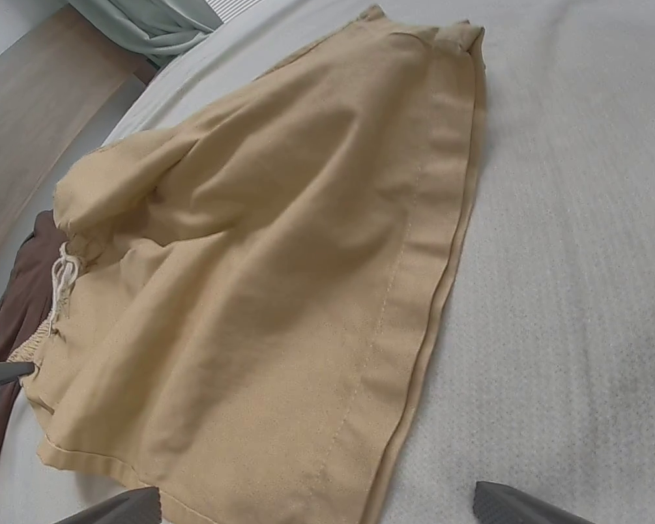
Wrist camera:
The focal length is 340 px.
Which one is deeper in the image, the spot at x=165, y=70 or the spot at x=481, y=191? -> spot at x=165, y=70
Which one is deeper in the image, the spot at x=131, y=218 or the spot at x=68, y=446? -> spot at x=131, y=218
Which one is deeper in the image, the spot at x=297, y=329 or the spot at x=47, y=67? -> spot at x=47, y=67
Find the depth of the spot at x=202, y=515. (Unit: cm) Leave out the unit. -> 10.7
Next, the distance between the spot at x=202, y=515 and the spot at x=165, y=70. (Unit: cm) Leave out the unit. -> 133.1
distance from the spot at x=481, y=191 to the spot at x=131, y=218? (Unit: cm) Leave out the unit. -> 26.7
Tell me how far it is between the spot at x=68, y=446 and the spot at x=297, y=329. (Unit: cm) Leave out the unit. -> 14.4
